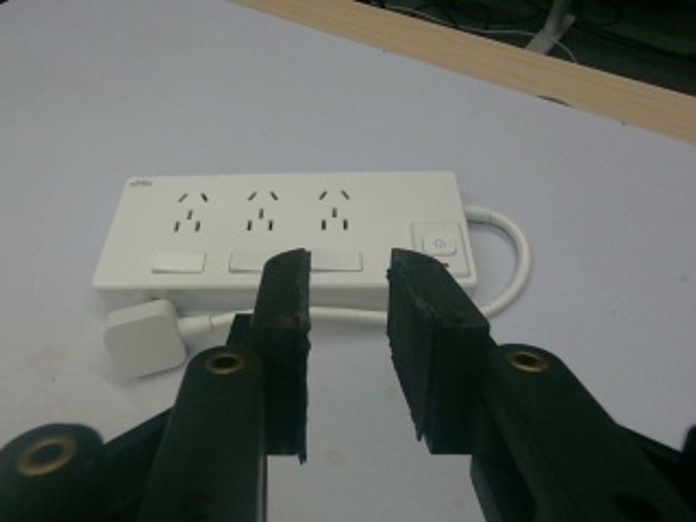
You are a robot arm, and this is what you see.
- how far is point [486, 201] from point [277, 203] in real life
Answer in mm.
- approximately 139 millimetres
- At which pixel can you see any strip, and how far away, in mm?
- [283, 222], 279 millimetres
